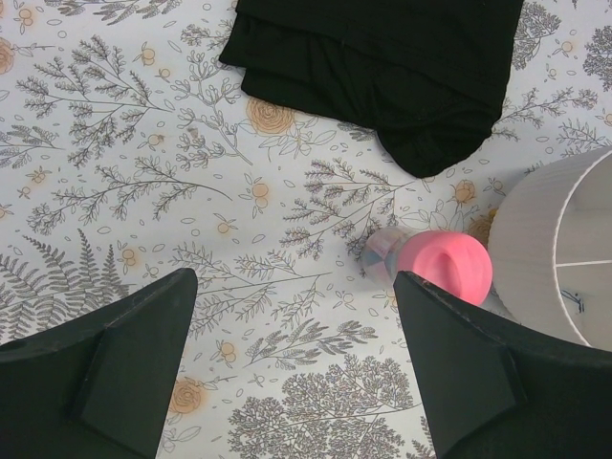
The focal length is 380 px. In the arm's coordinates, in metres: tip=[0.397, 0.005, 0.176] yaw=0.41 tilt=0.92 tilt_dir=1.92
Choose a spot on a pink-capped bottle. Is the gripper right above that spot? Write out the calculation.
Pink-capped bottle: pixel (449, 258)
Going straight down, the gripper lands at: (282, 263)
Error right in the picture ≈ 0.077 m
Error up in the picture ≈ 0.007 m
Picture right, in the arm's axes = (cos(yaw), sin(yaw)) = (cos(0.41), sin(0.41)) = (0.917, 0.399)
Picture up, in the arm's axes = (-sin(yaw), cos(yaw)) = (-0.399, 0.917)
Move = error right × picture right + error up × picture up = 0.077 × (0.917, 0.399) + 0.007 × (-0.399, 0.917) = (0.068, 0.037) m
Target = tip + move = (0.397, 0.005) + (0.068, 0.037) = (0.465, 0.042) m
Distance to move = √(0.068² + 0.037²) = 0.077 m
Lined up (within 0.02 m)? 0.077 ≥ 0.02, so no
